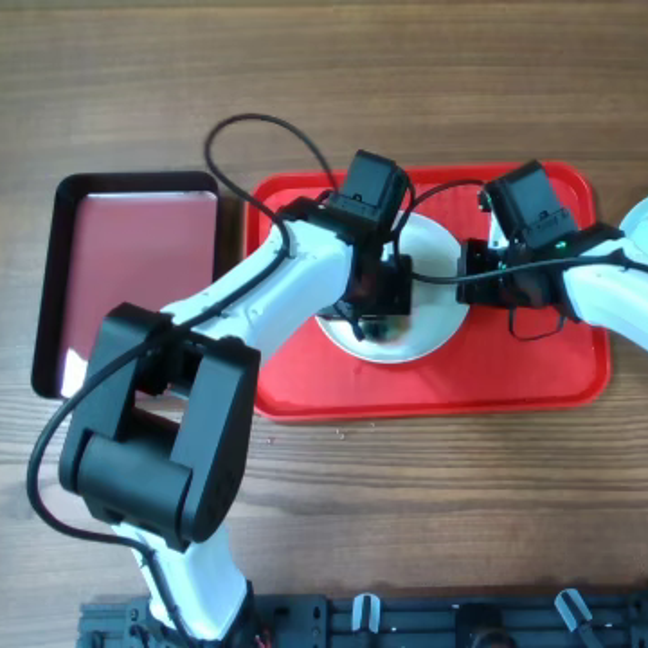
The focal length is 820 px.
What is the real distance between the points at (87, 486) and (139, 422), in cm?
4.7
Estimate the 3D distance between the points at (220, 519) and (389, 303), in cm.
35.8
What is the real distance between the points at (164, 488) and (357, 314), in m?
0.380
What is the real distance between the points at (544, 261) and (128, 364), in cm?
35.2
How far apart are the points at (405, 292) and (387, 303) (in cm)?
2.1
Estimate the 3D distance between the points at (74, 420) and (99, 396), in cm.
2.1
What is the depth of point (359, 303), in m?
0.796
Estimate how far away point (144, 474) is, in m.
0.477
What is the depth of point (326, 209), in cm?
66.9
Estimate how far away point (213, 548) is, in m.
0.597
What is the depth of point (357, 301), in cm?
78.9
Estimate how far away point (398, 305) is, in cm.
83.1
